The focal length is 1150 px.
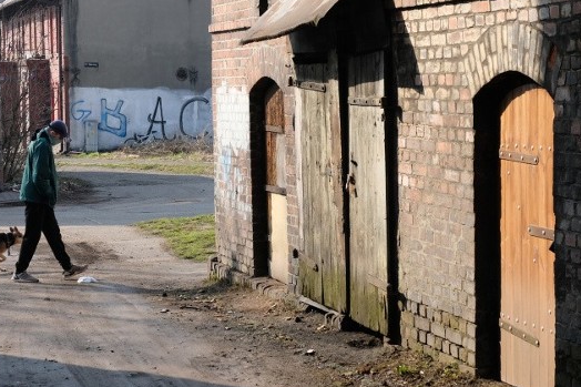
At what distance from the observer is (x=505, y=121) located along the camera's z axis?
824cm

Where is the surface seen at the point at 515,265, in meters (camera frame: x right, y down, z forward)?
(1.59, 0.51, 8.15)

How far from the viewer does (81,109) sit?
130 ft

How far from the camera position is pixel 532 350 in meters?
7.94

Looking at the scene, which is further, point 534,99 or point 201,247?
point 201,247

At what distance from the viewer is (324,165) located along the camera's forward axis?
35.5 ft

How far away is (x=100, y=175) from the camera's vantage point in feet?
99.4

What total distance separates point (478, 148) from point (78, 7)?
3214 centimetres

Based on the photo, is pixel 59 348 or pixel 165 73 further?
pixel 165 73

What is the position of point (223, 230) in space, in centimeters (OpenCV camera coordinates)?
(-80, 44, 1375)

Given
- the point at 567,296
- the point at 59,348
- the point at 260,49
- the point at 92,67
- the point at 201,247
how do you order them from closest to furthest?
the point at 567,296, the point at 59,348, the point at 260,49, the point at 201,247, the point at 92,67

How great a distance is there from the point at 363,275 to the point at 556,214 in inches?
123

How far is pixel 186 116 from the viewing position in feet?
133

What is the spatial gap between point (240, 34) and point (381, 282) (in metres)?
4.20

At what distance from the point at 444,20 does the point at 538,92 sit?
1.23 m

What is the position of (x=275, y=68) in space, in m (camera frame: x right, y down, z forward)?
(-0.15, -1.29, 11.88)

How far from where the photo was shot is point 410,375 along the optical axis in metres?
8.81

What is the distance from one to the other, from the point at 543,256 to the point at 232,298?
17.6 ft

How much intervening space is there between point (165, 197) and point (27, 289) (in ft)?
38.6

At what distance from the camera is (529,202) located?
792 cm

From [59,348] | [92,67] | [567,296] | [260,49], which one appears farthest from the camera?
[92,67]

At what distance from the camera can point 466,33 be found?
8.35 meters

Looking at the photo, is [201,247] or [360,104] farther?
[201,247]
